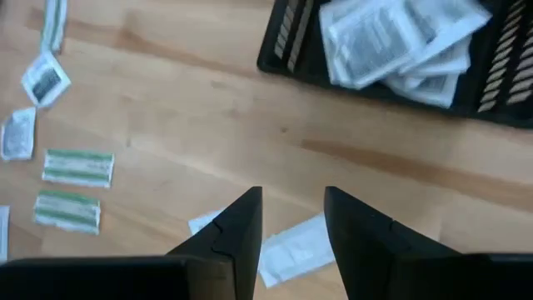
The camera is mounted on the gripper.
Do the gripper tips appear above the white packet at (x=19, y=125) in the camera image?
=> No
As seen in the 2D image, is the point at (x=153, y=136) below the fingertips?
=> No
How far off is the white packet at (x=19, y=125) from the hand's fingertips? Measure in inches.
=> 13.7 inches
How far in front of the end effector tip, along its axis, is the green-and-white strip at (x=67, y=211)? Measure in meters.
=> 0.134 meters
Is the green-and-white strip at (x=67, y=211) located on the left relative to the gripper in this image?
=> Yes
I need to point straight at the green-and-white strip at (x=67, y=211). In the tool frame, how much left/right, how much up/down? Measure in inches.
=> 8.5 inches to the left / 3.8 inches down
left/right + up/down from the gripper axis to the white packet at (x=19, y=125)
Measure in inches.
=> 11.4 inches to the left / 0.9 inches down
